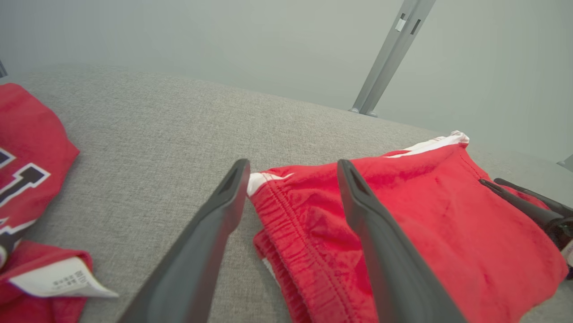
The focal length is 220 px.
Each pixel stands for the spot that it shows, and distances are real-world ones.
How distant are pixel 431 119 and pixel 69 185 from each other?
84.8 cm

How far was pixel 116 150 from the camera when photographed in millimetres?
170

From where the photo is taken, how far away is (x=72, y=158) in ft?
0.481

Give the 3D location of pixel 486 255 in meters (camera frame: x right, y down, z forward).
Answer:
(0.173, 0.089, 0.180)

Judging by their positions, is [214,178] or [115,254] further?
[214,178]

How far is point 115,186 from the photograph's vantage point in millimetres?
147

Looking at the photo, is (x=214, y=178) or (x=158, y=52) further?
(x=158, y=52)

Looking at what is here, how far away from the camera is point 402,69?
0.597 metres

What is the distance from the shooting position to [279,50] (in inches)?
21.34

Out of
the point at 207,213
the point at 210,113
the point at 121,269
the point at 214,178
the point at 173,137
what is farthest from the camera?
the point at 210,113

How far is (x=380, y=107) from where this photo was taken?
67.3 centimetres

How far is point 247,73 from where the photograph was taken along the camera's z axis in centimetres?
57.5

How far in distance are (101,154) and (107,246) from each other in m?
0.080

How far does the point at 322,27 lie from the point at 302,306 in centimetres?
55.6

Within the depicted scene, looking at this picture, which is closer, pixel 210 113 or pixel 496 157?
pixel 210 113

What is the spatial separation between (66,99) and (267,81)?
444 mm

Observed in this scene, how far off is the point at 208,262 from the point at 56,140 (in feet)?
0.536

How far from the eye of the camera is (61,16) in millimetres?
461

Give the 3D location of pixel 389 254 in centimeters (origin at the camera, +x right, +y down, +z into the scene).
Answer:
(3.0, 2.9, 6.2)

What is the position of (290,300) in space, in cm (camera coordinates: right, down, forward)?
(0.2, 8.2, 11.9)

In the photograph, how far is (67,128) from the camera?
0.581 ft

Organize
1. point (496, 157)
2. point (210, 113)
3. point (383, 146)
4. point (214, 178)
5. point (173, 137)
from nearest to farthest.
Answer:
point (214, 178) < point (173, 137) < point (210, 113) < point (383, 146) < point (496, 157)

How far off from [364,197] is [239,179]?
1.92 inches
